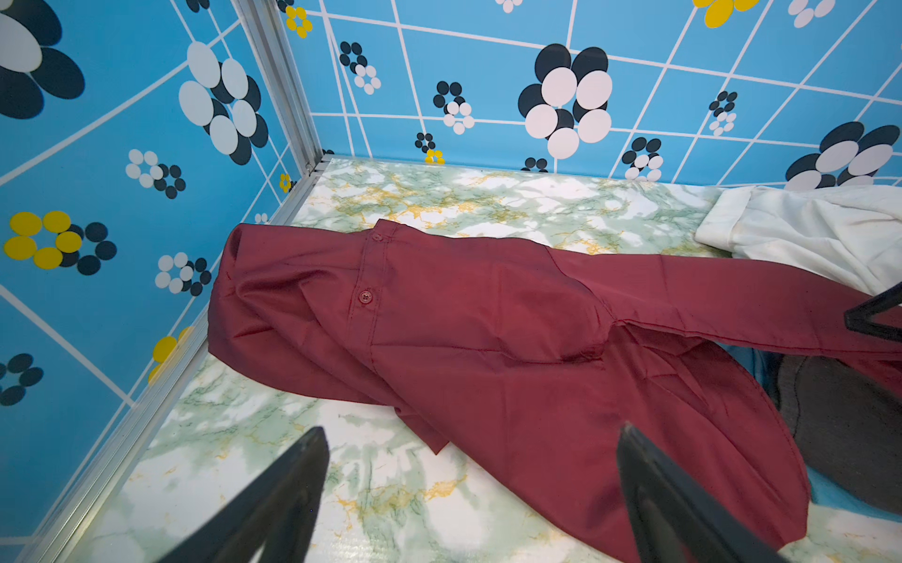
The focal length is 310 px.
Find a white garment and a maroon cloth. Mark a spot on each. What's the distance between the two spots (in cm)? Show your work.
White garment: at (831, 231), depth ≈ 37.2 cm
Maroon cloth: at (518, 345), depth ≈ 29.9 cm
Gap in the image plane ≈ 39.7 cm
Depth gap = 37.2 - 29.9 = 7.3 cm
Distance = √(gap in the image plane² + depth gap²) = √(39.7² + 7.3²) = 40.4 cm
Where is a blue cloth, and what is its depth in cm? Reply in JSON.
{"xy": [828, 495], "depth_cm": 27.6}
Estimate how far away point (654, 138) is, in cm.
55.5
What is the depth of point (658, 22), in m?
0.45
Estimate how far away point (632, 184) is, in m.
0.56
